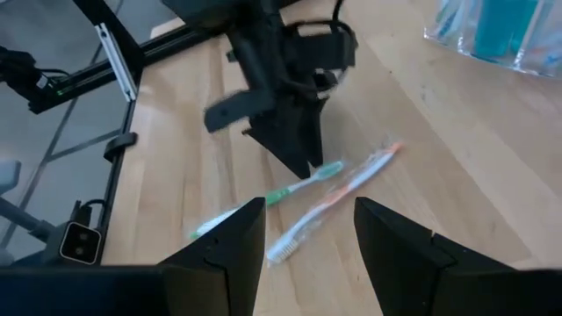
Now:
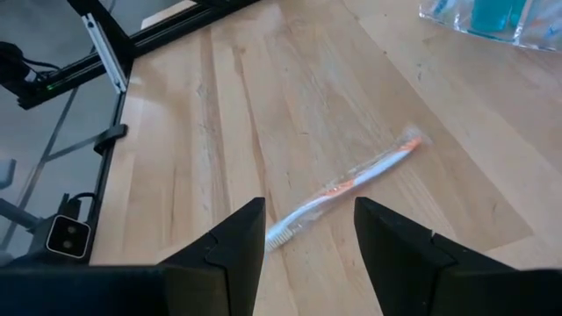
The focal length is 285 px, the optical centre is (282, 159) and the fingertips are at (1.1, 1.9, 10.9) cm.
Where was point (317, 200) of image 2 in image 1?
[319, 208]
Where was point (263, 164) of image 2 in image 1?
[271, 178]
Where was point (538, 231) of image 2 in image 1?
[537, 253]
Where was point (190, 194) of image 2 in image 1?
[199, 203]
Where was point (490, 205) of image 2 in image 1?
[490, 226]
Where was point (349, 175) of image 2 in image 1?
[345, 179]
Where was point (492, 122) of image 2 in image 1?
[493, 144]
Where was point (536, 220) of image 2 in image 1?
[534, 243]
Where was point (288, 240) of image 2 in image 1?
[294, 250]
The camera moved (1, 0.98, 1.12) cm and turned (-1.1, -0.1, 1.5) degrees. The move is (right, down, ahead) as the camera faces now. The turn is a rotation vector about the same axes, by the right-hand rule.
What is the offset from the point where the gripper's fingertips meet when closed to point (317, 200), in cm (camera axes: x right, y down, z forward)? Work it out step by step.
In image 1: (319, 208)
Lens distortion: small
Without the rotation = (319, 208) rotated by (1.1, 0.1, -1.5) degrees = (321, 201)
Parallax in x = 321 - 317 = 4 px, too small to triangulate
Estimated depth ≈ 27.5 cm
Right of the camera = (x - centre x) × depth / focal length = (317 - 282) × 27.5 / 285 = 3.4 cm
Down from the camera = (y - centre y) × depth / focal length = (200 - 159) × 27.5 / 285 = 4.0 cm
Offset = (right, down, depth) - fingertips = (3.4, 4.0, 27.5) - (1.1, 1.9, 10.9) = (2.3, 2.1, 16.6) cm
Between the fingers? no
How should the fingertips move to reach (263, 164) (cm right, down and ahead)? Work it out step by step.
In image 1: (271, 178)
Lens distortion: small
Without the rotation = (271, 178) rotated by (1.1, 0.1, -1.5) degrees = (272, 173)
Parallax in x = 272 - 263 = 9 px, too small to triangulate
Estimated depth ≈ 32.4 cm
Right of the camera = (x - centre x) × depth / focal length = (263 - 282) × 32.4 / 285 = -2.2 cm
Down from the camera = (y - centre y) × depth / focal length = (164 - 159) × 32.4 / 285 = 0.6 cm
Offset = (right, down, depth) - fingertips = (-2.2, 0.6, 32.4) - (1.1, 1.9, 10.9) = (-3.3, -1.3, 21.5) cm
Between the fingers? no
